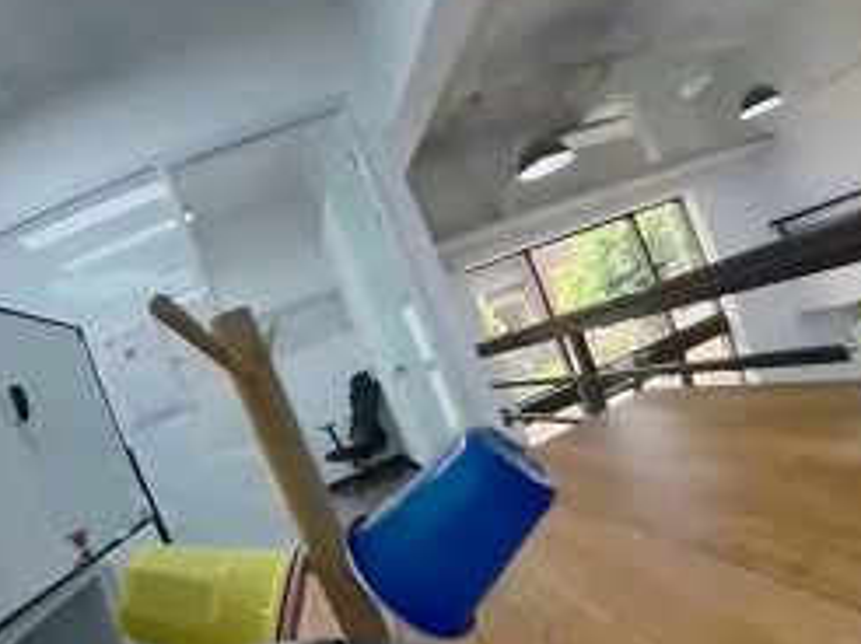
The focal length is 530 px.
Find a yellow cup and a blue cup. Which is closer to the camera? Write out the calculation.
Yellow cup: pixel (218, 621), depth: about 23.0 cm
Blue cup: pixel (449, 533), depth: about 20.5 cm
Depths: 20.5 < 23.0
Closer to the camera: blue cup
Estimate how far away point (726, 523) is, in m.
0.47
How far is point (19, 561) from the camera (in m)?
1.21
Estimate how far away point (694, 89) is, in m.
4.37
